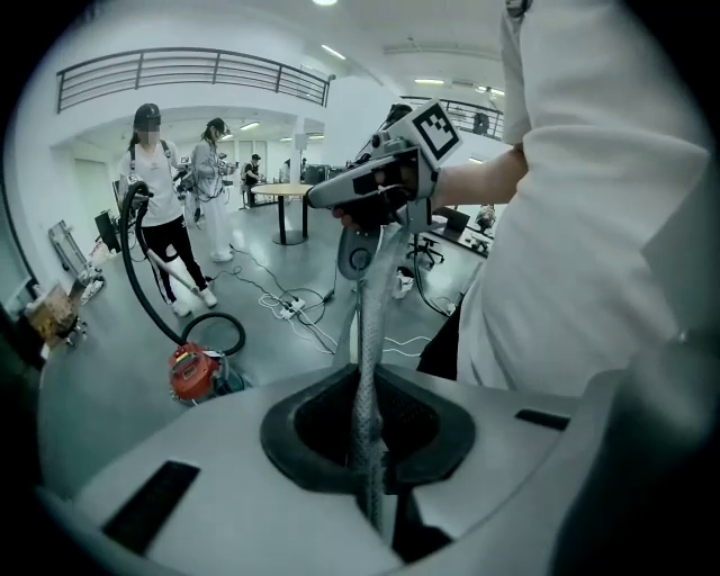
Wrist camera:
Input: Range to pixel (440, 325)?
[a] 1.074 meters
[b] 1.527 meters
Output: b
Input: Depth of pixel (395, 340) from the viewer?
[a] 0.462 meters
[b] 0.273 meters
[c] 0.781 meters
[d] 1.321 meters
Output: d
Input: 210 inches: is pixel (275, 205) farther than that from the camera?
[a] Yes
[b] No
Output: b
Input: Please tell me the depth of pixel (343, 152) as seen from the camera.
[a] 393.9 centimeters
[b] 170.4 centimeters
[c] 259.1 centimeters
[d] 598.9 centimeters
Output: a
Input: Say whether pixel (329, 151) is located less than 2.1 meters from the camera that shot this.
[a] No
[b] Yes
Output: a
